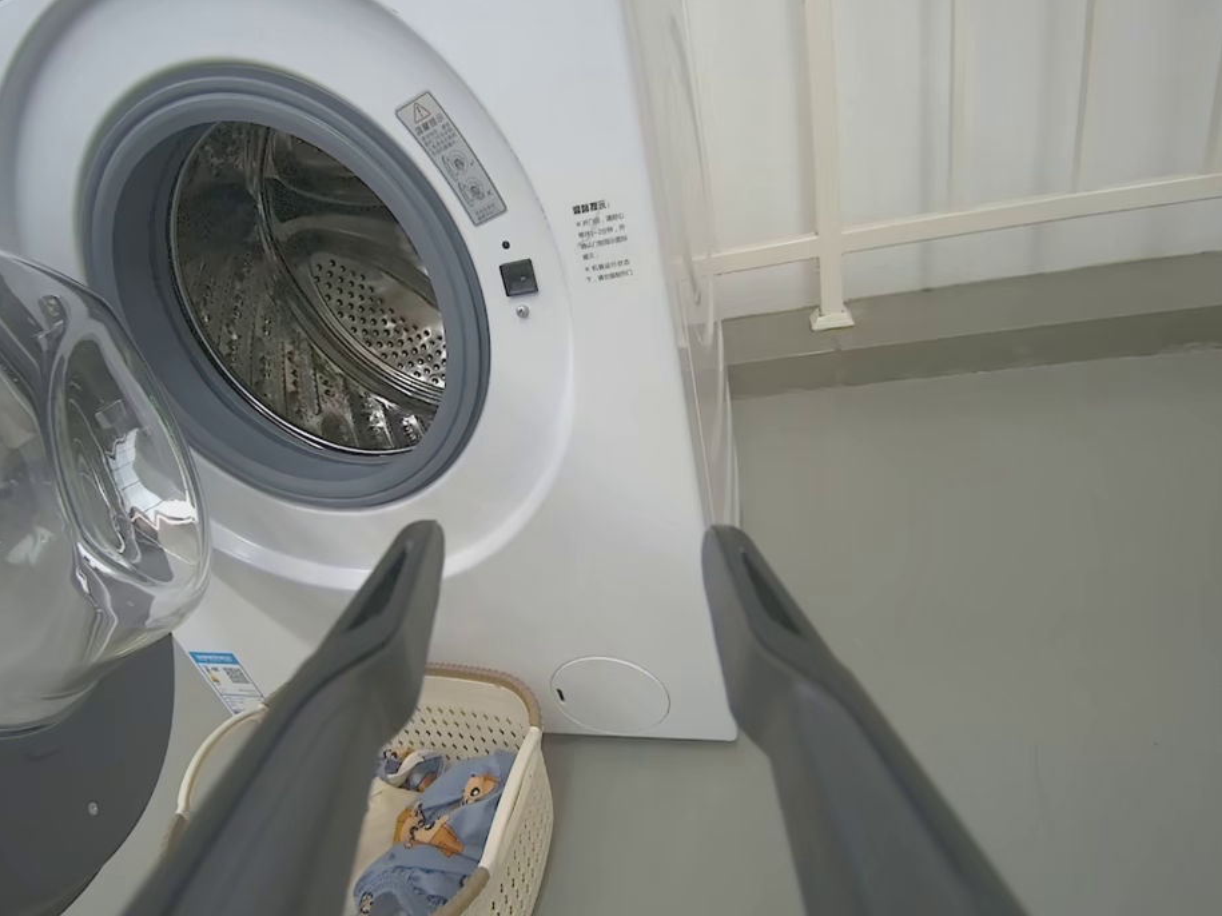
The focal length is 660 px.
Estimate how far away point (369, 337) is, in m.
0.830
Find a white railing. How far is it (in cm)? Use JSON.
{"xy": [900, 230], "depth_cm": 106.7}
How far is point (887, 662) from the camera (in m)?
0.622
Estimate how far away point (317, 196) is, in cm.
73.3
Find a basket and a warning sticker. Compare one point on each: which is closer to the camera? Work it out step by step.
Basket: pixel (478, 711), depth ≈ 58.0 cm
Warning sticker: pixel (425, 119), depth ≈ 38.2 cm
Compare the depths: 38.2 < 58.0
Closer: warning sticker
